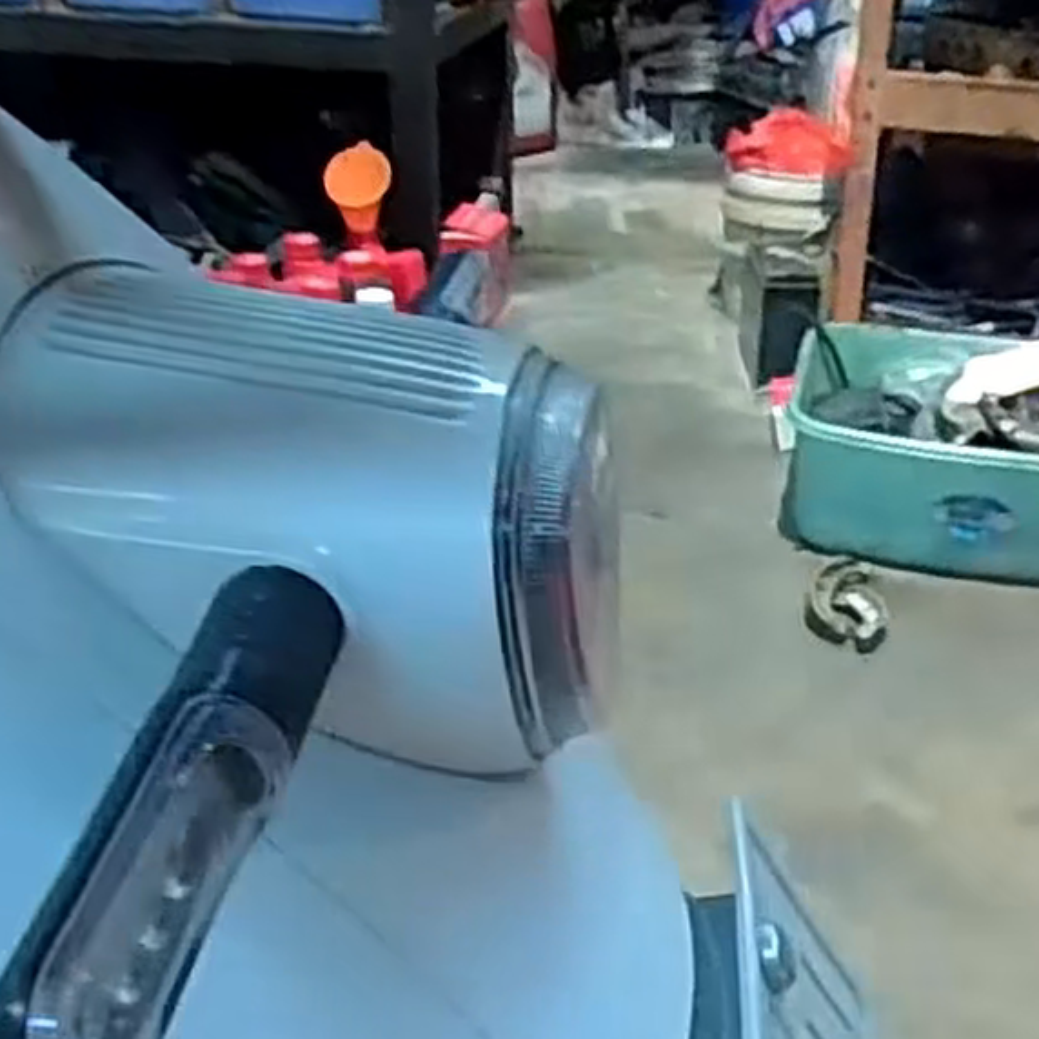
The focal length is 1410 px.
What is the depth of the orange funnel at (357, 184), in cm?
179.7
